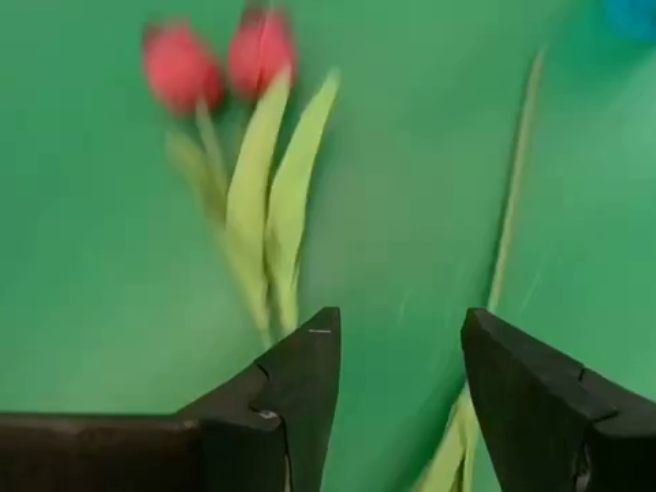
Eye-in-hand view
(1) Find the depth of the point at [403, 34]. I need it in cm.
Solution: That's 24.3cm.
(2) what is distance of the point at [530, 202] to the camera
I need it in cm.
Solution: I'd say 23.3cm.
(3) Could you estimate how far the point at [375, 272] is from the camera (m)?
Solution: 0.225m or so.
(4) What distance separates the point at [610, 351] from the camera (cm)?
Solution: About 22.3cm from the camera.
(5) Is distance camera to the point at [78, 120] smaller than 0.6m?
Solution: yep
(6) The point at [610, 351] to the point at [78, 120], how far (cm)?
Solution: I get 29.9cm.
